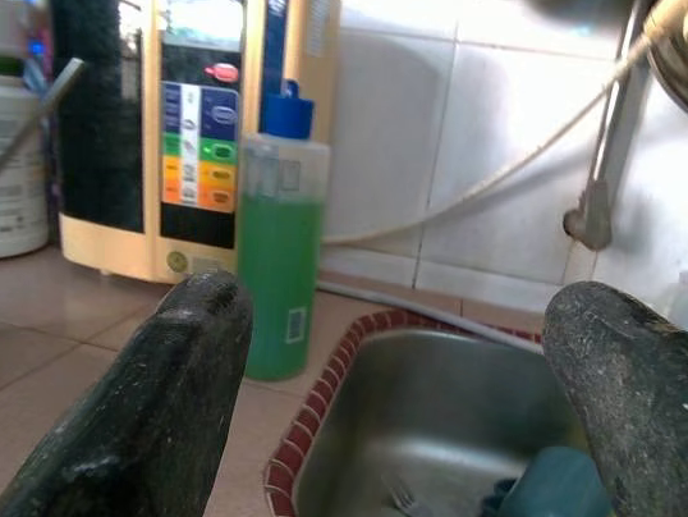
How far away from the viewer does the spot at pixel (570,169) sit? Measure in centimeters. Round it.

52 cm.

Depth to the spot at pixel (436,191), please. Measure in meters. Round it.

0.56 m.

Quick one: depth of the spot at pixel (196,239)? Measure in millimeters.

444 mm.

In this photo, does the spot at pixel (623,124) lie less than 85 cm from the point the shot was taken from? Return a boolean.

True

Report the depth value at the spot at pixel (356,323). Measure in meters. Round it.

0.49 m.

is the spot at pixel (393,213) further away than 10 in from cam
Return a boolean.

True

